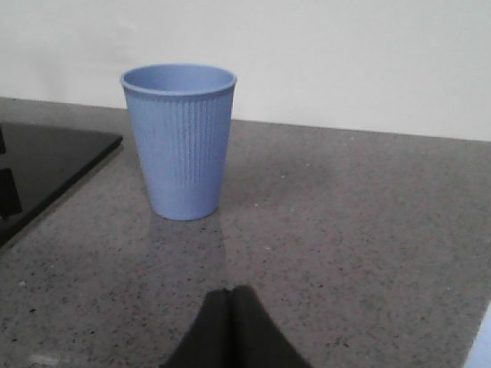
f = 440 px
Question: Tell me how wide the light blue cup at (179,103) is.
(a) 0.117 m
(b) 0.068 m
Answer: b

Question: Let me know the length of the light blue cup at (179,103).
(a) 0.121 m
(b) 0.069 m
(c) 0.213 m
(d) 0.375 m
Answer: a

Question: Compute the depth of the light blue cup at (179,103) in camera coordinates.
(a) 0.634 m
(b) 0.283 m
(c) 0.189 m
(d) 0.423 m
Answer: b

